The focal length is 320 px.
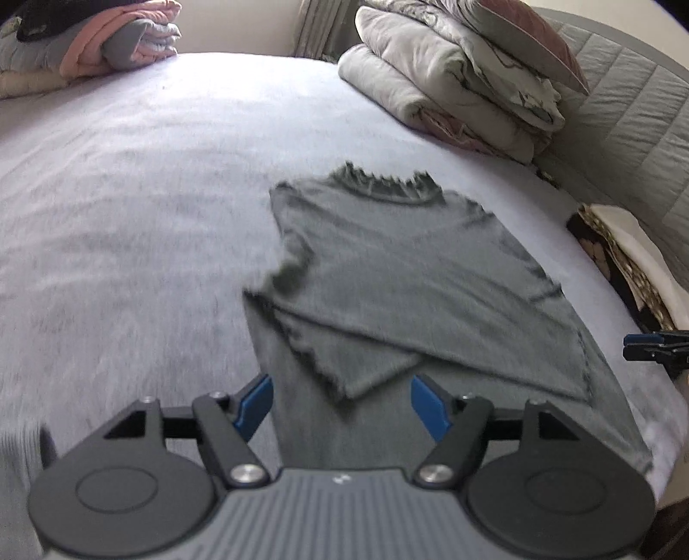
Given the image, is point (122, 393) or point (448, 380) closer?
point (122, 393)

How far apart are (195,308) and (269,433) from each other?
4.07 inches

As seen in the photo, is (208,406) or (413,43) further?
(413,43)

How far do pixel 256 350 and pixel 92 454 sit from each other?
0.152m

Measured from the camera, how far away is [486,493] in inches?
1.95

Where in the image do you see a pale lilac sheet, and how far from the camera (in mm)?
(129, 216), 254 mm

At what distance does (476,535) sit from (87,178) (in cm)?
44.9

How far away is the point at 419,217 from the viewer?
0.376m

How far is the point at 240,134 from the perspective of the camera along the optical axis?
42.8 centimetres

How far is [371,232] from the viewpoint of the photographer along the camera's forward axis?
320 mm

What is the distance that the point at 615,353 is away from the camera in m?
0.316

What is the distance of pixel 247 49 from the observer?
5.545 feet

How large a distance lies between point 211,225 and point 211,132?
247 mm

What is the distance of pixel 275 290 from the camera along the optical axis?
0.230 m

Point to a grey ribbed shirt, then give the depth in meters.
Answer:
(401,284), 0.275 meters

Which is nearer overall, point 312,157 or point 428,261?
point 428,261

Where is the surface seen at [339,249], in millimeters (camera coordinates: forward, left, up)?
(290, 2, 48)

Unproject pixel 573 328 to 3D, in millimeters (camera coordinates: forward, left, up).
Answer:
(312, -277, -31)

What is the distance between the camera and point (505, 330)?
0.275 meters

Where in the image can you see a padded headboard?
[625,129]
